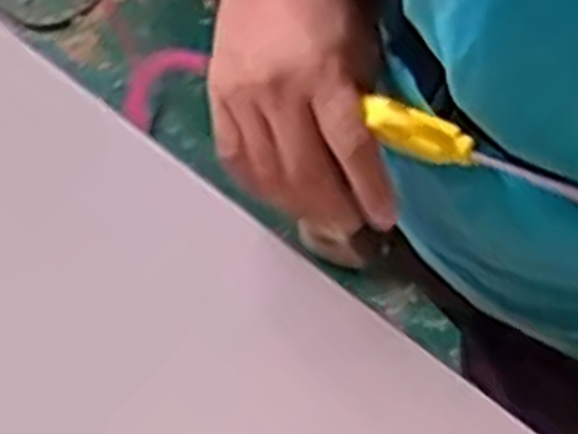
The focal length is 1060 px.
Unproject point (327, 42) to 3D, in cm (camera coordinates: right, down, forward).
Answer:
(1.9, -8.3, 50.7)

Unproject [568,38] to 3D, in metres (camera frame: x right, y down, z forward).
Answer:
(0.102, -0.065, 0.382)

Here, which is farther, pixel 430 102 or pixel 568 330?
pixel 568 330

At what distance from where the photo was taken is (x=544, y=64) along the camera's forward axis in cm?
40.6

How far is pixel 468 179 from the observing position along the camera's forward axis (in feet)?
1.685

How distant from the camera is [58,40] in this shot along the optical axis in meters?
1.619

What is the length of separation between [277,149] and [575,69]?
0.551 feet

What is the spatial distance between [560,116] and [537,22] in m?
0.057

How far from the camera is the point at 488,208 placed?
50.8 centimetres

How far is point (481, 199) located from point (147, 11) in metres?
1.217

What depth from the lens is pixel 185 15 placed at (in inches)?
64.91

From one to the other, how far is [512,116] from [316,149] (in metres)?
0.107

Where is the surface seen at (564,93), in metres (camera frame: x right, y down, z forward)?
(0.109, -0.049, 0.415)

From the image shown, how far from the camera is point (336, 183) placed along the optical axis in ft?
1.699

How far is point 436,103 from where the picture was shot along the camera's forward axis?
50.0cm

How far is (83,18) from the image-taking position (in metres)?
1.630

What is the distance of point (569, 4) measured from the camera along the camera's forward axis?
1.199ft

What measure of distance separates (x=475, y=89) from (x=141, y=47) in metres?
1.267

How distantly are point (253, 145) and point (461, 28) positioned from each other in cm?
14.5
